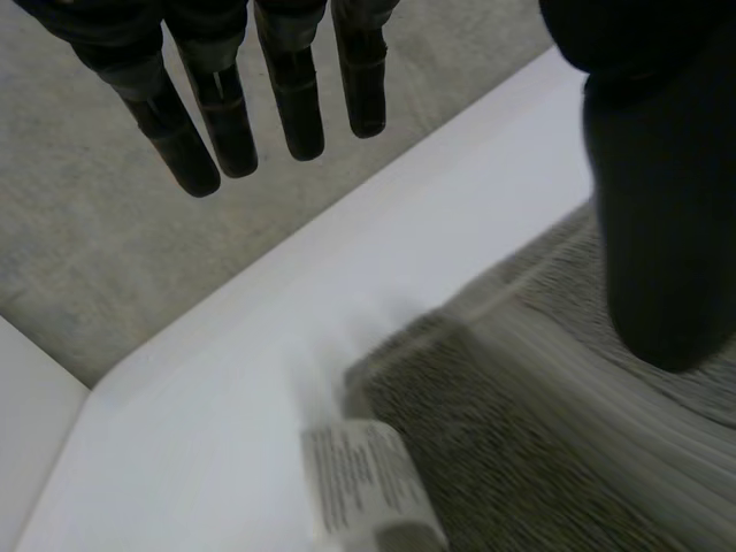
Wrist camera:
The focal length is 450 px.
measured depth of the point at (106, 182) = 519 millimeters
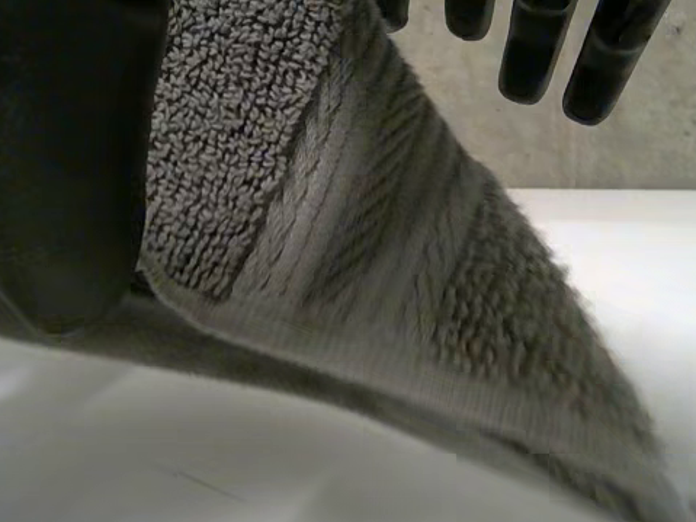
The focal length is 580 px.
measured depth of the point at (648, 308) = 285 millimeters
